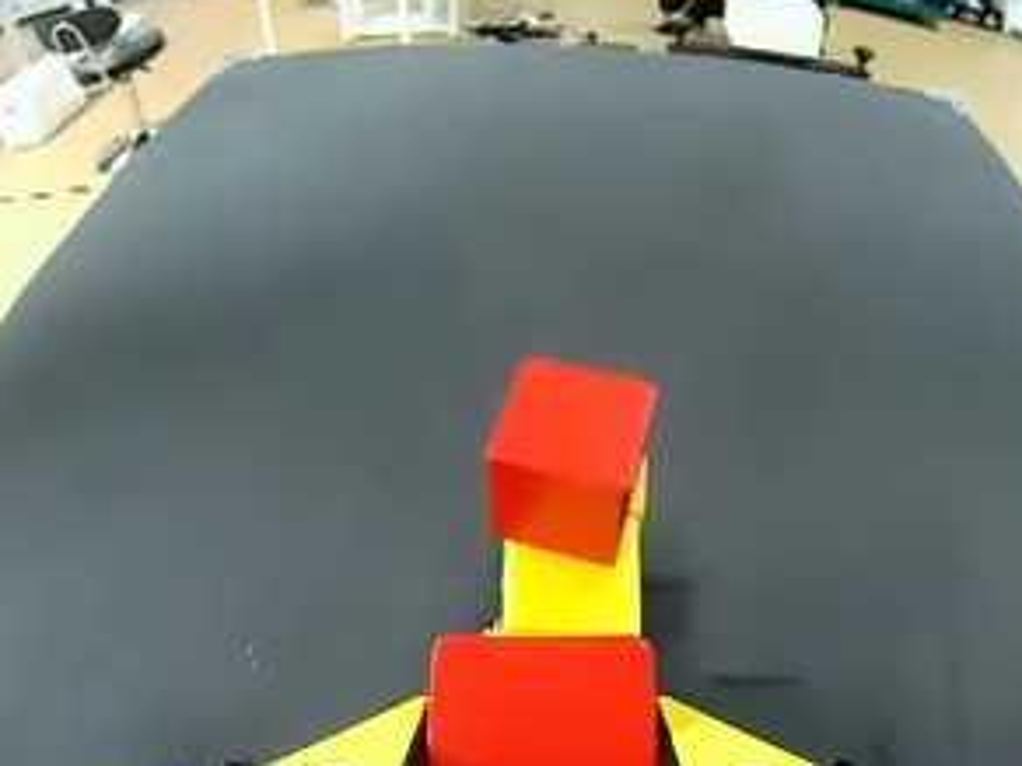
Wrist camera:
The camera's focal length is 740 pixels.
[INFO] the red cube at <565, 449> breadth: 30 mm
